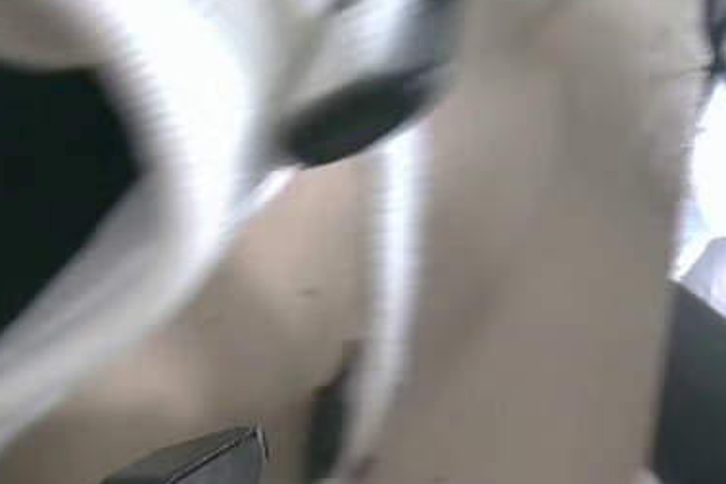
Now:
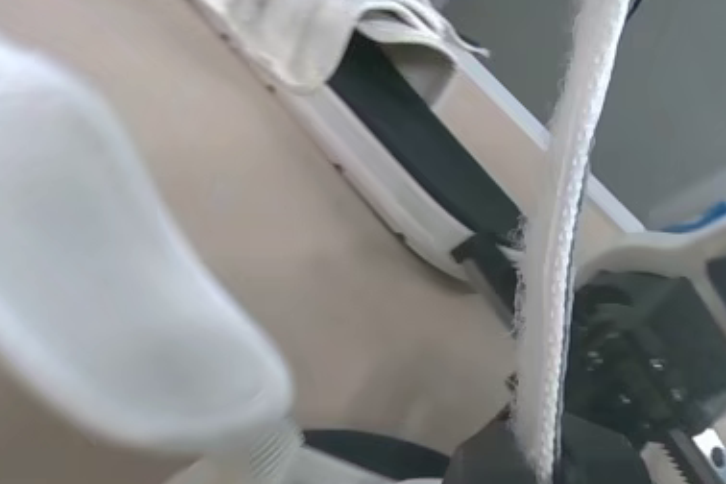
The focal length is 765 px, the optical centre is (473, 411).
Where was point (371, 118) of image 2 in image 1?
out of view
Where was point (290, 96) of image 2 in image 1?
out of view
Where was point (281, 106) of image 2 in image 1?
out of view
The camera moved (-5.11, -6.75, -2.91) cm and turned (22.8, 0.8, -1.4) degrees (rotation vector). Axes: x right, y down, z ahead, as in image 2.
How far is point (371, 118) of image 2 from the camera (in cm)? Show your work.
In image 1: out of view, so can't triangulate
Depth by eye ~ 34.6 cm
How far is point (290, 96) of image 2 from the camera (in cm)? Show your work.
In image 1: out of view, so can't triangulate
Depth by eye ~ 34.9 cm
